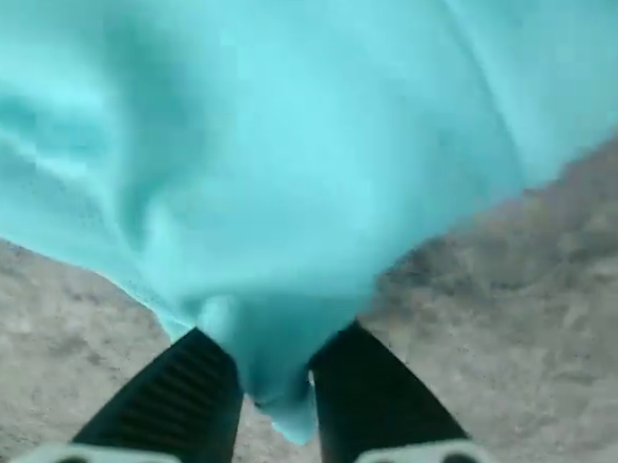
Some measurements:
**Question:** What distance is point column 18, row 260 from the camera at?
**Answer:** The camera sees point column 18, row 260 at a depth of 136 mm.

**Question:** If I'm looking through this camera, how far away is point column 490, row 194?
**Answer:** Along the camera's viewing axis, point column 490, row 194 is 100 mm out.

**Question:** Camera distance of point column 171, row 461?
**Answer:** Looking through the camera, point column 171, row 461 is about 74 mm away.

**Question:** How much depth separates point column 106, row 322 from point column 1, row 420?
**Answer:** The distance from the camera to point column 1, row 420 exceeds that to point column 106, row 322 by 49 mm.

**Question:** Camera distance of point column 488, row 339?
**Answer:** Point column 488, row 339 sits 130 mm from the camera.

